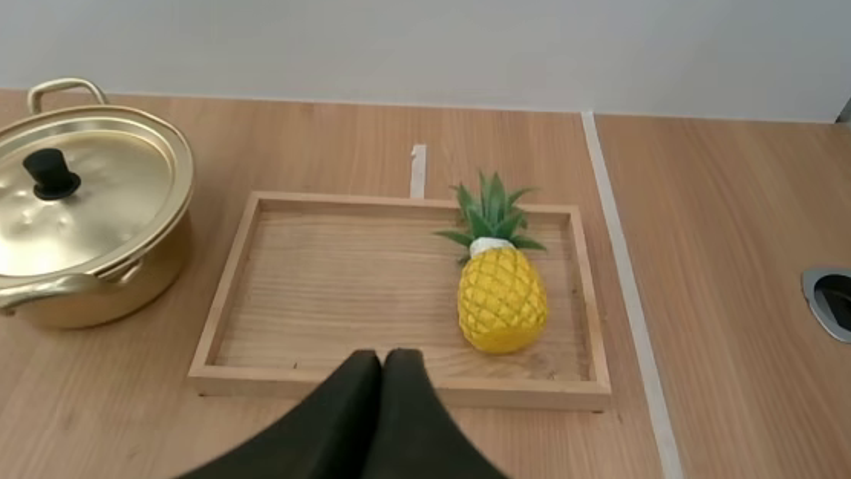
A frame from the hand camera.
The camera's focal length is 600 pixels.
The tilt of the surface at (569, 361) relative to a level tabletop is 0 degrees.
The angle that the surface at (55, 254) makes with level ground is 9 degrees.
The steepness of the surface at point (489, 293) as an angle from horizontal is 25 degrees.
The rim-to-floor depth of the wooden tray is 1.6 cm.
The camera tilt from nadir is 40 degrees.
